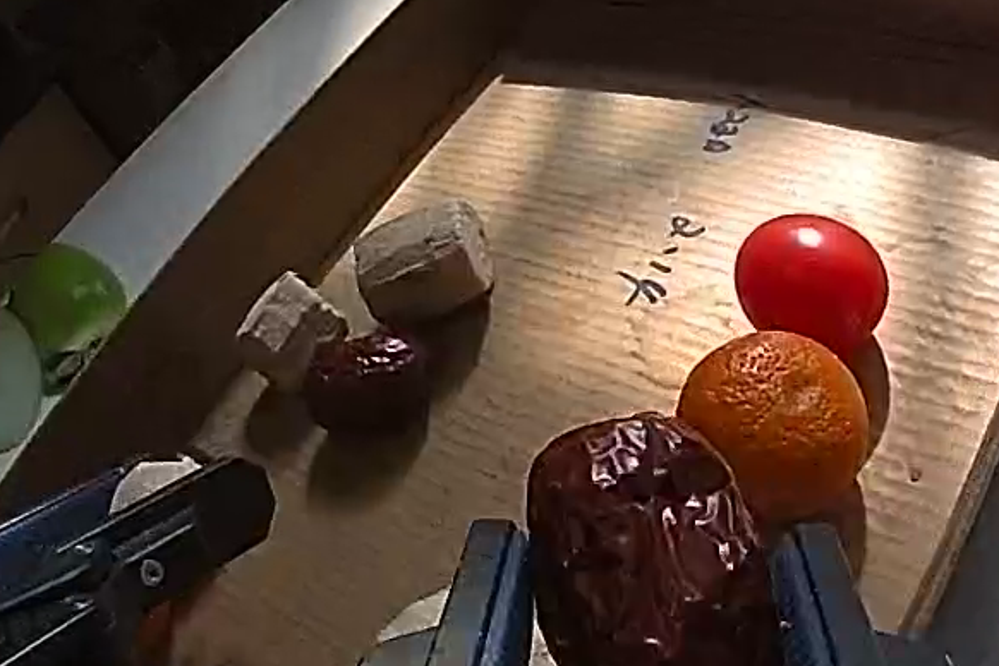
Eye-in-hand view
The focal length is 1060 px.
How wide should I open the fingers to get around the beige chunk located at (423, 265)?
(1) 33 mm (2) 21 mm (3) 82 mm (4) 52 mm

(1) 33 mm

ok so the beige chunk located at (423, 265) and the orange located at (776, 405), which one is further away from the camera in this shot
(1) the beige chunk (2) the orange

(1) the beige chunk

